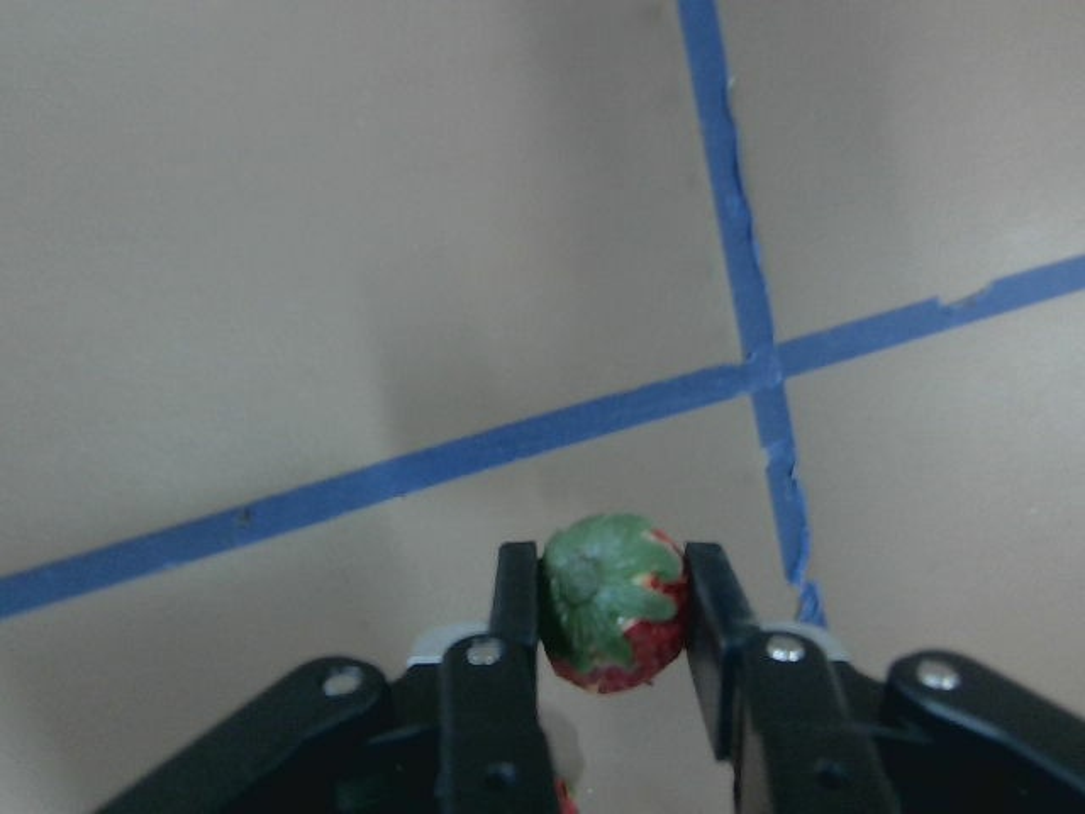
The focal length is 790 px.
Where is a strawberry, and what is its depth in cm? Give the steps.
Position in the image: (616, 584)
Edge pixels: (613, 514), (613, 691)
Size in pixels = 691 - 514 = 177 px
Actual size ~ 3.4 cm
Distance from the camera = focal length * actual size / size in pixels = 790 * 3.4 / 177 = 15.2 cm
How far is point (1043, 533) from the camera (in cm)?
25.1
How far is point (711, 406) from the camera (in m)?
0.228
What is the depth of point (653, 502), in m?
0.231
